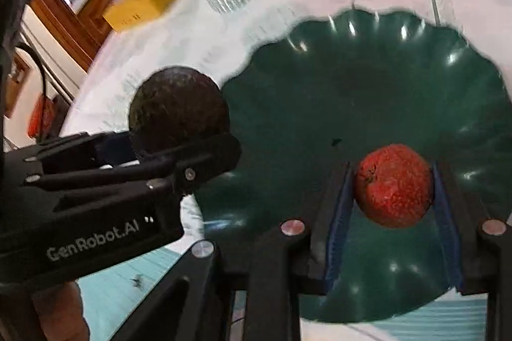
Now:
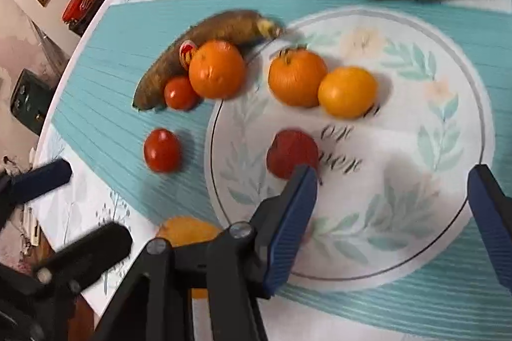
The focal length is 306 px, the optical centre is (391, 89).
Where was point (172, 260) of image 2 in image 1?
on the gripper
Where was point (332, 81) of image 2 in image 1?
out of view
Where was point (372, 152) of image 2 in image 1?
out of view
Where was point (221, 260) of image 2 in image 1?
on the gripper
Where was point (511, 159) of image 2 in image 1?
out of view
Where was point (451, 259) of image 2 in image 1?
out of view
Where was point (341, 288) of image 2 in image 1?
out of view
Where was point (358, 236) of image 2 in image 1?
out of view
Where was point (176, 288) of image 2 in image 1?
on the gripper
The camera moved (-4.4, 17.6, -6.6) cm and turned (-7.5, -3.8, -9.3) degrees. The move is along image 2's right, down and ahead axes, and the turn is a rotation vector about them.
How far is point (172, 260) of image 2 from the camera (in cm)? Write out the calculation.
Match in image 1: it moves with the camera, so can't triangulate
Depth ≈ 5.9 cm
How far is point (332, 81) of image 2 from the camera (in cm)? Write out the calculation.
Match in image 1: out of view, so can't triangulate
Depth ≈ 18.1 cm
